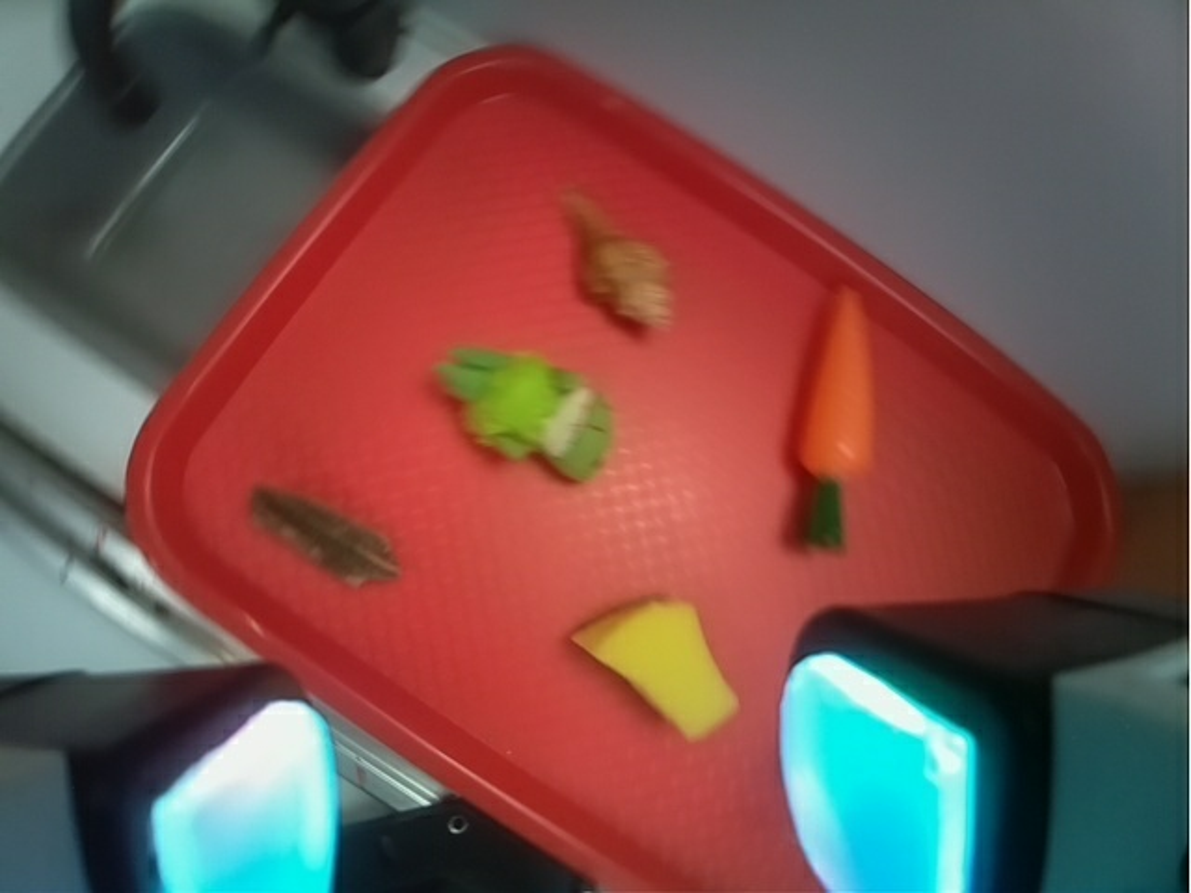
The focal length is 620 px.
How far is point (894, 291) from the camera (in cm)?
28.5
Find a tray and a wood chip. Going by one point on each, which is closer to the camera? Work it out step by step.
Tray: pixel (985, 559), depth ≈ 28.6 cm
Wood chip: pixel (326, 538), depth ≈ 24.1 cm
Compare the depths: 24.1 < 28.6
Answer: wood chip
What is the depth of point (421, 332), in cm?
26.9
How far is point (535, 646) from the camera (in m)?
0.258
